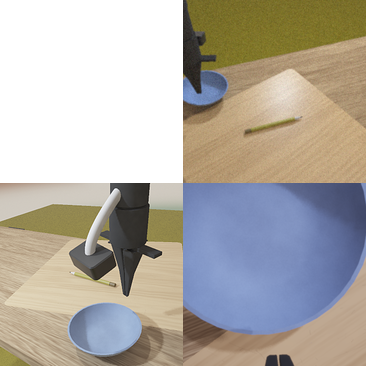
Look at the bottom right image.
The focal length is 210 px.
1. Distance of the bowl at (258, 249) relative to point (257, 190)?
0.039 m
2. The bowl at (258, 249) further away than point (348, 342)? Write 1 for yes and 0 for no.
0
3. Are the camera and point (365, 185) separated by more than 0.06 m? Write 1 for yes and 0 for no.
1
4. Please report how much more distance separates the camera from point (321, 318) than from point (257, 190).
0.037 m
5. Point (266, 225) is less than 0.34 m from camera, true? Write 1 for yes and 0 for no.
1
6. Let me know the depth of point (259, 352).
0.177 m
7. Tell me the distance from the viewpoint to point (225, 301).
0.142 m
